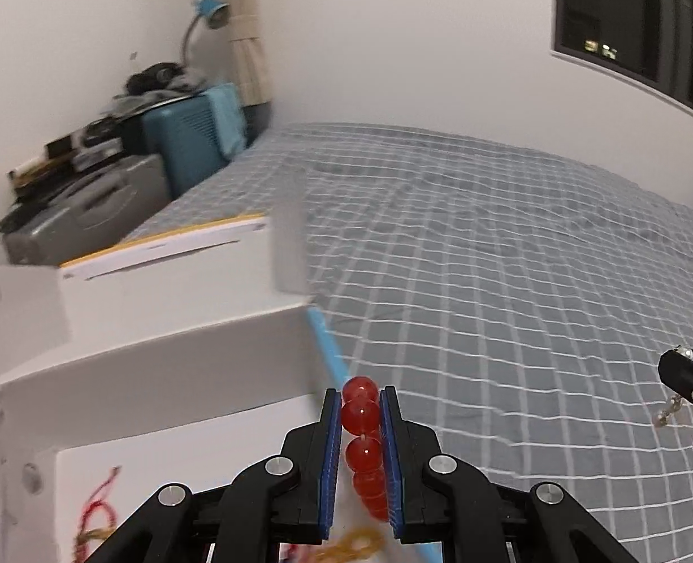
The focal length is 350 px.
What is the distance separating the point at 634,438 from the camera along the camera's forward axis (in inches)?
10.60

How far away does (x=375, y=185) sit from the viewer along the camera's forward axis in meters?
0.839

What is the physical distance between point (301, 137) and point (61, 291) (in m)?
0.879

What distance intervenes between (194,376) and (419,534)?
0.875ft

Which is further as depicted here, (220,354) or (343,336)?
(343,336)

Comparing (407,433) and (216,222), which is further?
(216,222)

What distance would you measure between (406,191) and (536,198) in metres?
0.350

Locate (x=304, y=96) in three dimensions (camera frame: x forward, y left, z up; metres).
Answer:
(1.118, 0.151, 0.665)

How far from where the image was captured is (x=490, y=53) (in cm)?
85.9

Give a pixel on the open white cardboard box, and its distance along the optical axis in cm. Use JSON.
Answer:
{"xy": [147, 354], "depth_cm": 24.5}

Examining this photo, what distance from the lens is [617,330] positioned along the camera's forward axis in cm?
42.2

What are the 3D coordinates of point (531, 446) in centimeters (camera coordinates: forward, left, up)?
(28.6, -18.7, -16.2)

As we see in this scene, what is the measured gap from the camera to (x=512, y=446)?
28.8 cm

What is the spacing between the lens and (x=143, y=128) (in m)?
0.788

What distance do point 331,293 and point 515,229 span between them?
17.90 inches

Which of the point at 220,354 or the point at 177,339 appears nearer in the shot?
the point at 177,339

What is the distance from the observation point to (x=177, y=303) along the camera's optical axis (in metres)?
0.453

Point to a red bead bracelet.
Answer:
(363,433)

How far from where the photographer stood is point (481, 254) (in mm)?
604
